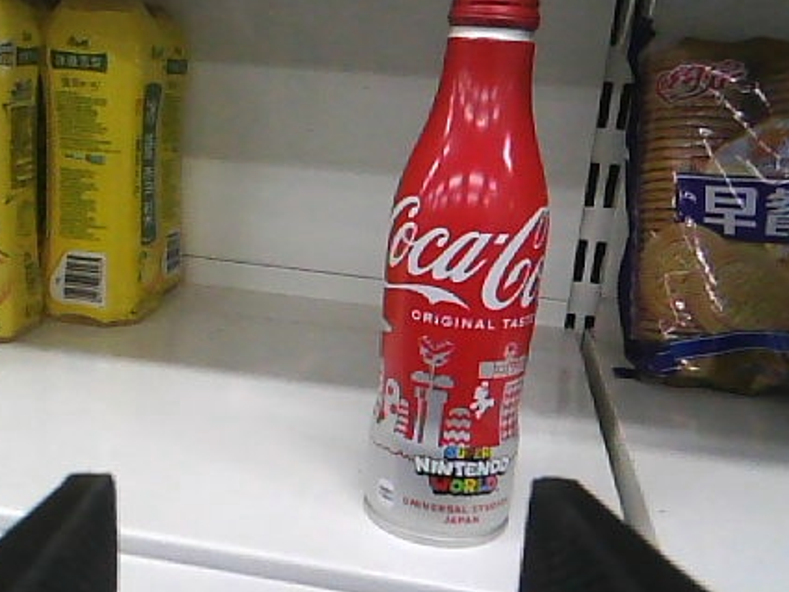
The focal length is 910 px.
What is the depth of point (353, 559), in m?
0.294
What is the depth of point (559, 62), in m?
0.555
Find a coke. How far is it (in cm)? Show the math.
Position in the image: (466, 240)
Edge pixels: (389, 244), (542, 264)
Apparent size = √((542 - 389)² + (264 - 244)²) = 154 px
Actual size ≈ 4.9 cm
Distance from the camera = focal length · actual size / apparent size = 910 · 4.9 / 154 = 29.0 cm
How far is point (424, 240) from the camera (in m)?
0.284
